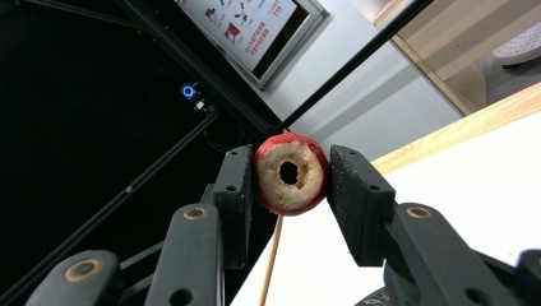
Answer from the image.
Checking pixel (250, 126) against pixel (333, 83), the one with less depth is pixel (333, 83).
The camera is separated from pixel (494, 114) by 35 cm.
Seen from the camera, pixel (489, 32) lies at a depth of 116 cm.
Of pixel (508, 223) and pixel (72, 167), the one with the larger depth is pixel (72, 167).
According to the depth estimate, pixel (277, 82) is 174 cm from the camera.
